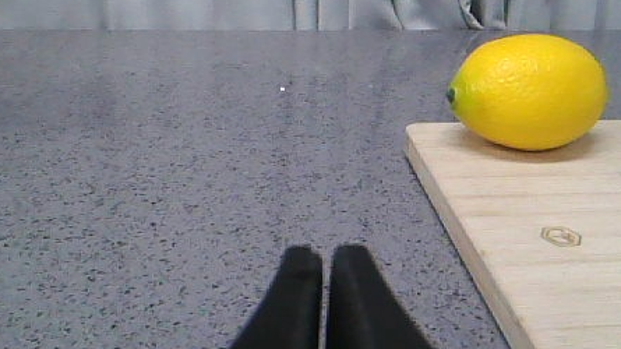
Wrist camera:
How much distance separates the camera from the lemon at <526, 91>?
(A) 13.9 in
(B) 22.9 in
(A)

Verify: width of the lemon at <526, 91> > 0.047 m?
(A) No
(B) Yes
(B)

